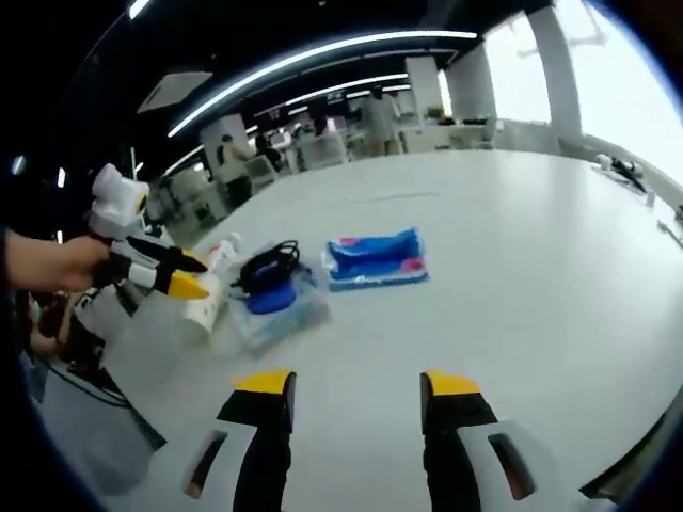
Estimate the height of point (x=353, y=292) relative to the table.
About 0.000 meters.
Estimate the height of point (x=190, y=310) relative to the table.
About 0.052 meters.
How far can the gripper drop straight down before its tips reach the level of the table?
About 0.066 meters.
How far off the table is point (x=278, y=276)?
About 0.022 meters.
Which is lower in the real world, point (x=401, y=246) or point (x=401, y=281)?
Point (x=401, y=281).
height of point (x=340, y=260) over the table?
About 0.020 meters.
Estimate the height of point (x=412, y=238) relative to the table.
About 0.033 meters.
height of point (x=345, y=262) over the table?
About 0.016 meters.
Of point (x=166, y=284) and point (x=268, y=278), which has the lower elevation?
Point (x=268, y=278).
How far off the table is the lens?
About 0.185 meters.
